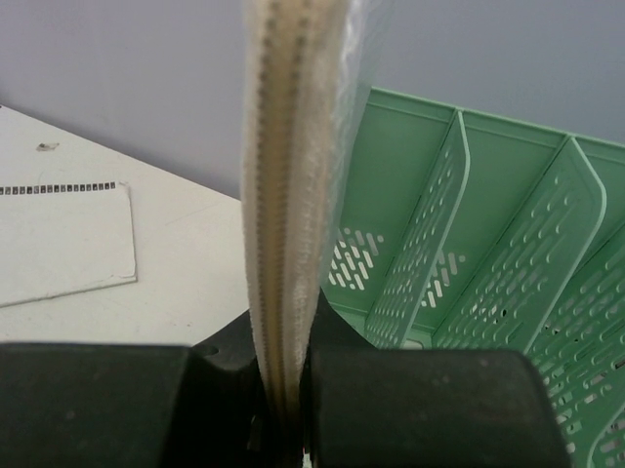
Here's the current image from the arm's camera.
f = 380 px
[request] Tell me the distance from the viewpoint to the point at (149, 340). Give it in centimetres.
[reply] Looks like 39.9 centimetres.
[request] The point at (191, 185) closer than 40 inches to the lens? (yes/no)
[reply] yes
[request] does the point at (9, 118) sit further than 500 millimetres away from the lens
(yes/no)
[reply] yes
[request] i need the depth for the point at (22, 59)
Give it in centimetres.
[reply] 58.8 centimetres or so.
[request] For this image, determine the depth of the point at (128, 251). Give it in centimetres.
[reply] That's 46.9 centimetres.
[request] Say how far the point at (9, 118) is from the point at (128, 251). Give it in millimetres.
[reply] My estimate is 398 millimetres.
